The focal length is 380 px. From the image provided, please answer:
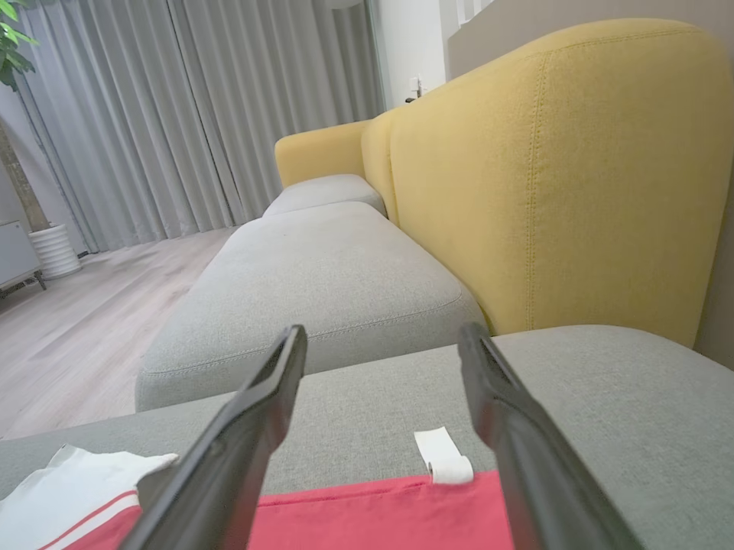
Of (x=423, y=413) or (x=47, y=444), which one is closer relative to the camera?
(x=423, y=413)

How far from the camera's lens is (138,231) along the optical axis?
137.14 inches

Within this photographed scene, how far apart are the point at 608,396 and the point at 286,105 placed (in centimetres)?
347.8

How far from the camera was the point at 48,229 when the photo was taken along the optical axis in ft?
8.857

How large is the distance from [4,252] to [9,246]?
0.179 feet

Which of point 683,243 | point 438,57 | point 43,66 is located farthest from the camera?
point 43,66

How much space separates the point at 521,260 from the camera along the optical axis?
50.9 centimetres

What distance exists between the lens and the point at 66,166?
10.681 ft

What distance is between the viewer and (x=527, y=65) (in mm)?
466

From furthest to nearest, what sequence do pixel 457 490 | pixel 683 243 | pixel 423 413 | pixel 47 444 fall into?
pixel 683 243
pixel 47 444
pixel 423 413
pixel 457 490

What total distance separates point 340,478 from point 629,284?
0.466m

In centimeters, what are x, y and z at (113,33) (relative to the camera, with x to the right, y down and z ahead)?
(-194.6, -185.9, 300.5)

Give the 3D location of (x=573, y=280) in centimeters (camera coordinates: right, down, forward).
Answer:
(27.3, 0.8, 49.0)

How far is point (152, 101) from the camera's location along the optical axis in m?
3.190

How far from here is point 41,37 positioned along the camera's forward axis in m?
2.967

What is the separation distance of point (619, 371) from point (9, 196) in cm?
379.8

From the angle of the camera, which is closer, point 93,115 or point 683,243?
point 683,243

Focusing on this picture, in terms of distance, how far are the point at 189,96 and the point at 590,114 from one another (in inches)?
137.07

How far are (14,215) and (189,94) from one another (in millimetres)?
1594

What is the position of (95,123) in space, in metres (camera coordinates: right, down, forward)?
(-2.206, -1.235, 3.168)

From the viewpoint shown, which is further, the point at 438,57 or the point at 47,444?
the point at 438,57

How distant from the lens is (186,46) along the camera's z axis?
308.4 cm

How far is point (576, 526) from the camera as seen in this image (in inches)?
2.07
